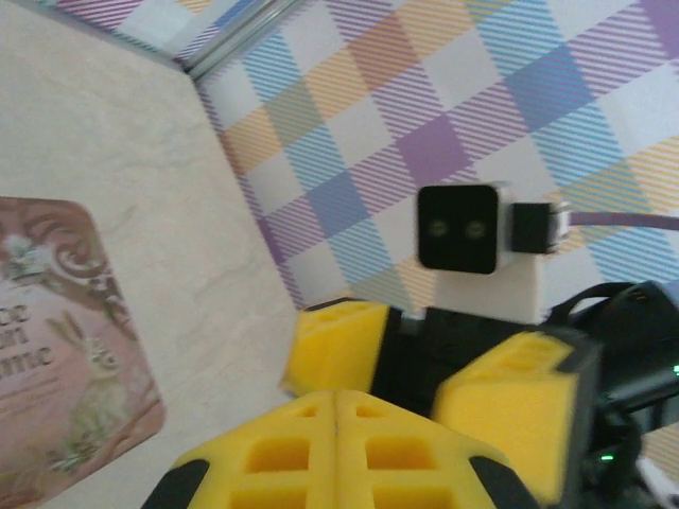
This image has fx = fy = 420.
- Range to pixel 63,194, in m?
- ~0.40 meters.
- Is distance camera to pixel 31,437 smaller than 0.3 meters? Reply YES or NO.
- YES.
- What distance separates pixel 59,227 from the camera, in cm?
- ~28 centimeters.
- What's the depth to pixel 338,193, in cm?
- ~70 centimeters.
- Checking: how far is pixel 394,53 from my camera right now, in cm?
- ~64 centimeters.
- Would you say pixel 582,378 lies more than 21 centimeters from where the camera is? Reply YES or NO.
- NO.
